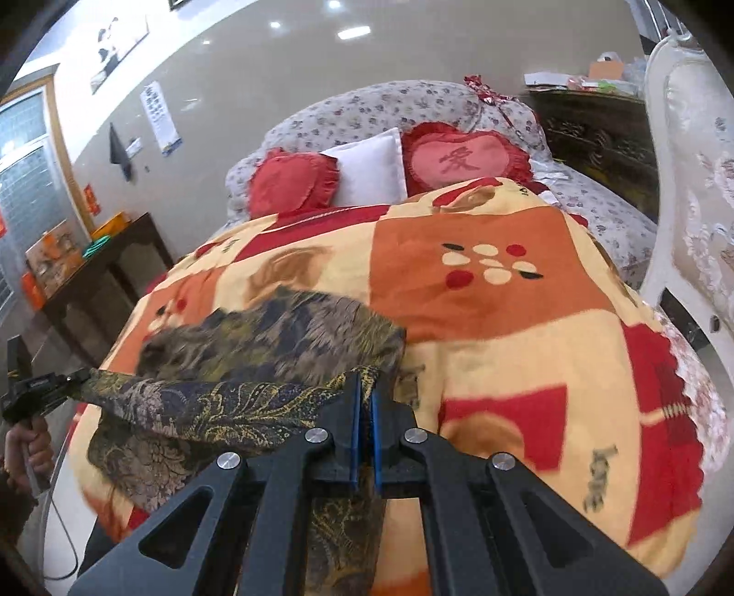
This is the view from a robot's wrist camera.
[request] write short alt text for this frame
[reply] Two grippers hold a dark patterned cloth over a colorful bed.
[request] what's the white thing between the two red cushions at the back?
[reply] a white pillow
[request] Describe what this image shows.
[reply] A black gripper holds a dark paisley cloth over a bed with an orange, red and cream blanket, while another gripper with a hand on it holds the cloth at the left.
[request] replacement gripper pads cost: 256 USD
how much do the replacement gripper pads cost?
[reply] The replacement gripper pads cost 256 USD.
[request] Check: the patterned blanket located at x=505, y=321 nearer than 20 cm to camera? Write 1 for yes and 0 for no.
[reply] 0
